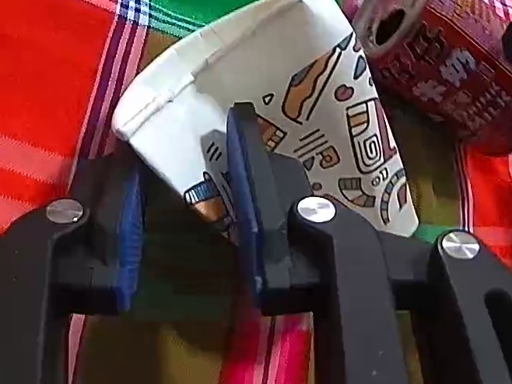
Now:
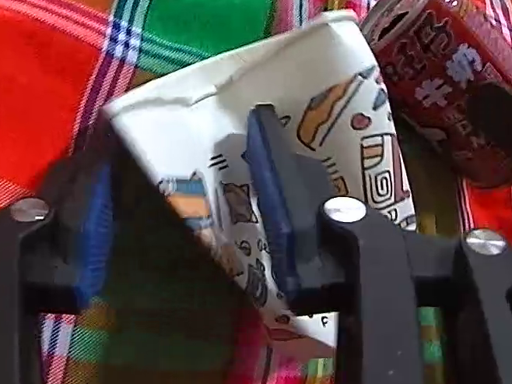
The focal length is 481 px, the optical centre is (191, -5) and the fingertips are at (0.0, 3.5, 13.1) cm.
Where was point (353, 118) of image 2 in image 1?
[337, 90]
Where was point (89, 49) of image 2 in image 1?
[101, 18]
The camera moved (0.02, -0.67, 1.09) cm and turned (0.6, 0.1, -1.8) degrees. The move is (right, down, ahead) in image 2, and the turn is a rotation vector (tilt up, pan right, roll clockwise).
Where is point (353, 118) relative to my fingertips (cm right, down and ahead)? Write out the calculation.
Match in image 1: (337, 90)
Lens distortion: too large to triangulate
Estimated depth ≈ 11.2 cm
Right of the camera ≈ 4.0 cm
Down from the camera ≈ 3.1 cm
From the fingertips = (right, down, depth) − fingertips = (4.0, 3.1, 11.2) − (0.0, 3.5, 13.1) = (4.0, -0.4, -1.9) cm
Between the fingers? maybe
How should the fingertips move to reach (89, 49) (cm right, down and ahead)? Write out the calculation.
Match in image 1: (101, 18)
Lens distortion: small
Without the rotation = (101, 18) rotated by (-0.6, -0.1, 1.8) degrees = (99, 20)
Parallax in y = 20 − 49 = -29 px
Pixels from centre = 20 − (-5) = 25 px
Depth = (focal length × move down − pixels from centre × move ahead) ÷ parallax = (481 × (-0.67) − 25 × 1.09) ÷ (-29) = (-322.27 − 27.25) ÷ (-29) = -349.52 ÷ (-29) = 12.1 cm
Right of the camera = (x − centre x) × depth ÷ focal length = (89 − 191) × 12.1 ÷ 481 = -2.6 cm
Down from the camera = (y − centre y) × depth ÷ focal length = (49 − (-5)) × 12.1 ÷ 481 = 1.4 cm
From the fingertips = (right, down, depth) − fingertips = (-2.6, 1.4, 12.1) − (0.0, 3.5, 13.1) = (-2.6, -2.1, -1.0) cm
Between the fingers? no
